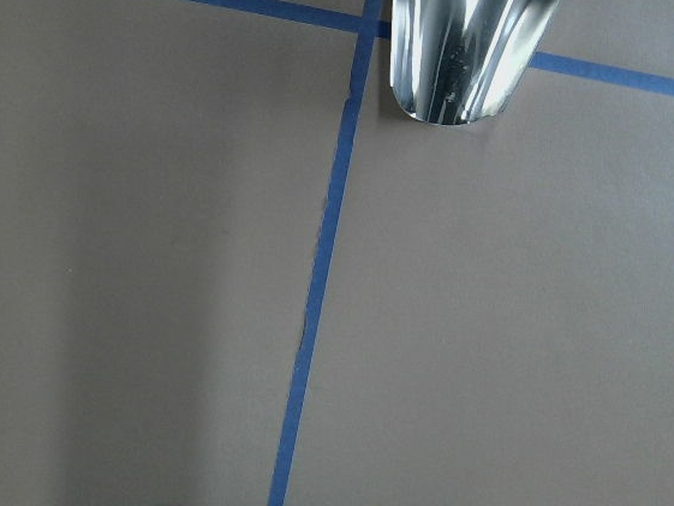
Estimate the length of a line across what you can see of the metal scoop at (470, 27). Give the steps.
Physical span ~ 8.5 cm
Endpoints: (392, 27), (546, 27)
Span in pixels = 546 - 392 = 154 px
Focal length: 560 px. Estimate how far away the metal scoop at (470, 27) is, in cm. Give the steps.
Distance from the camera = focal length * physical span / span in pixels = 560 * 8.5 / 154 = 30.9 cm
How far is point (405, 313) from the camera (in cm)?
34.9
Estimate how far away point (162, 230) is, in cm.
34.1
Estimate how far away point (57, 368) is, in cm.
34.6
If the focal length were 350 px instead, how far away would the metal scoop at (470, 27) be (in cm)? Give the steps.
Distance from the camera = focal length * physical span / span in pixels = 350 * 8.5 / 154 = 19.3 cm
